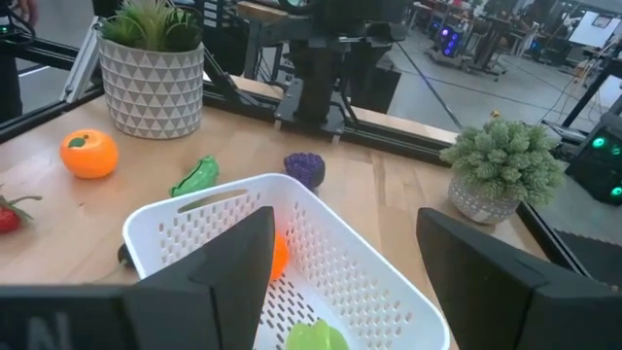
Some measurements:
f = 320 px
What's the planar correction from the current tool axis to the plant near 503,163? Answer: right 9.4 in and down 2.9 in
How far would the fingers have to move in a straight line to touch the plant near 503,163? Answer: 14.9 in
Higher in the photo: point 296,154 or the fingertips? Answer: point 296,154
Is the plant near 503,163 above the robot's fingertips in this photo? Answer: yes
